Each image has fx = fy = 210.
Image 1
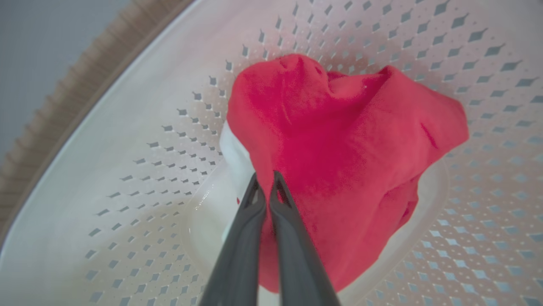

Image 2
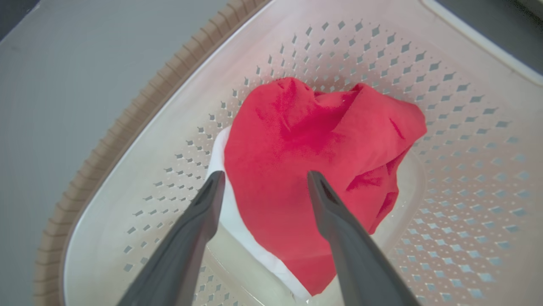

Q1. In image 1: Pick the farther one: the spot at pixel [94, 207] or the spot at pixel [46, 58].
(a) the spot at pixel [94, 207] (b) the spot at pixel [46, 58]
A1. (b)

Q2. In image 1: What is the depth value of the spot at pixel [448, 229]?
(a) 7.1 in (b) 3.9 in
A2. (a)

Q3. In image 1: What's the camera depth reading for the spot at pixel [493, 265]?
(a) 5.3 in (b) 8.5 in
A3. (a)

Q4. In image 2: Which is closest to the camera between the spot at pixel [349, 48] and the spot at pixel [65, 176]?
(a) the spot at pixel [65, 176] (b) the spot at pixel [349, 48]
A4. (b)

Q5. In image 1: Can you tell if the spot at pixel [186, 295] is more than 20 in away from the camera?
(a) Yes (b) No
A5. (b)

